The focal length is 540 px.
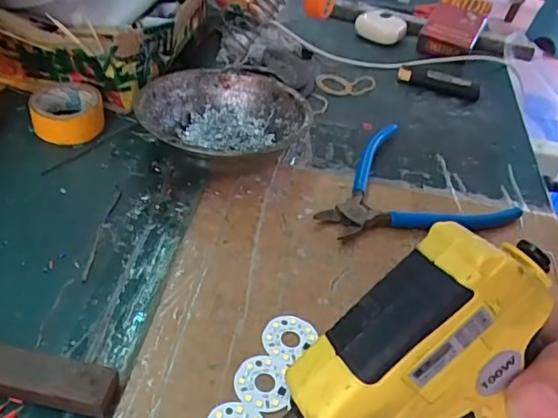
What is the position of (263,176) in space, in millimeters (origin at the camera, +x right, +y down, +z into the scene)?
(-12, -24, 403)

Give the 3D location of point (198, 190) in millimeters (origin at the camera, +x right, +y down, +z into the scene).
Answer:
(-57, -13, 382)

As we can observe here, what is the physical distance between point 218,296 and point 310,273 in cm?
6.1

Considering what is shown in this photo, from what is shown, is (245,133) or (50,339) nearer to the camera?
(50,339)

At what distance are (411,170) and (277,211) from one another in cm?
12.8

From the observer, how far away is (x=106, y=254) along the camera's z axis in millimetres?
333

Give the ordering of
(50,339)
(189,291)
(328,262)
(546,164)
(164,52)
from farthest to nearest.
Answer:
1. (546,164)
2. (164,52)
3. (328,262)
4. (189,291)
5. (50,339)

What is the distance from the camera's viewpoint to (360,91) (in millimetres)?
523

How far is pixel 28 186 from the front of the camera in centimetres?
36.8

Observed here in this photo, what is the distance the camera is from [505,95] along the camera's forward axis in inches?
21.61

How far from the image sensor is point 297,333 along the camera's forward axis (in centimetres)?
30.0

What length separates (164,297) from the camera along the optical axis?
12.10 inches

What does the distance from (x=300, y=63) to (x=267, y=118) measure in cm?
12.2

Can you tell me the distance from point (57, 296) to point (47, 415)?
0.242ft

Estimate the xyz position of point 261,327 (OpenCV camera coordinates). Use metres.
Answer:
(-0.010, 0.067, 0.301)

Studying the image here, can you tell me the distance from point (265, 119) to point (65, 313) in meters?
0.224

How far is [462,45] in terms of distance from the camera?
585 millimetres

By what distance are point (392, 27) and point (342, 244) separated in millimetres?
350

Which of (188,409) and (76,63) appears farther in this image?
(76,63)

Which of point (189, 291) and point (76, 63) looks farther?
point (76, 63)

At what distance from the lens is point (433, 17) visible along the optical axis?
597mm

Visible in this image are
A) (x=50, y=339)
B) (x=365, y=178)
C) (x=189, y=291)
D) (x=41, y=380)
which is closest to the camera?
(x=41, y=380)

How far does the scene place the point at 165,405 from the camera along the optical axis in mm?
259
